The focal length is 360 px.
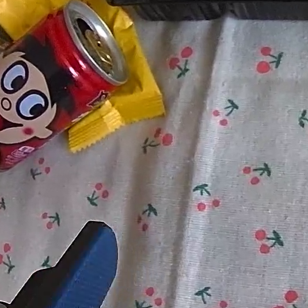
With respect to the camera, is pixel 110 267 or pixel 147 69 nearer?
pixel 110 267

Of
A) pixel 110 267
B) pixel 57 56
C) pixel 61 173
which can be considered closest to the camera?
pixel 110 267

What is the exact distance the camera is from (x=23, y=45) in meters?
0.186

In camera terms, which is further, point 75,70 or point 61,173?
point 61,173

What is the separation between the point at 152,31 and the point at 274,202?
0.112 metres

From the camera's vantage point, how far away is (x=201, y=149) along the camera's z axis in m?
0.190

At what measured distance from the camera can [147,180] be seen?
20.0 centimetres

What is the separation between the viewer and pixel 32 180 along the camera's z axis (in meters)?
0.230

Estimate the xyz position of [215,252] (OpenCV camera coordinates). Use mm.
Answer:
(26, 45, 178)

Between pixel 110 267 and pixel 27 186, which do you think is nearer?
pixel 110 267

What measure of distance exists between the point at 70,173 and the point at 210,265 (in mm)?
92

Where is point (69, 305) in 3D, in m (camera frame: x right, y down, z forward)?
(-0.021, 0.035, 0.089)

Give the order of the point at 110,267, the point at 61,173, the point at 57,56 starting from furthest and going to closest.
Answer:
1. the point at 61,173
2. the point at 57,56
3. the point at 110,267

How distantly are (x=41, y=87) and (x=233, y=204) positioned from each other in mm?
103

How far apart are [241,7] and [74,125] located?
0.340 feet

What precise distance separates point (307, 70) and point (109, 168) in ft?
0.369

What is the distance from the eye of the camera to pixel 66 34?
177mm

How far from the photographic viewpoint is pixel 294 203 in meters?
0.168

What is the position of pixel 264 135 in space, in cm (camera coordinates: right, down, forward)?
(5.1, -0.8, 18.1)

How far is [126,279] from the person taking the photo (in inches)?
7.62

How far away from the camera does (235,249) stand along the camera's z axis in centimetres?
17.4

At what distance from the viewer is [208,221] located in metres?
0.182

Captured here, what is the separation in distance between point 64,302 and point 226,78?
0.139m
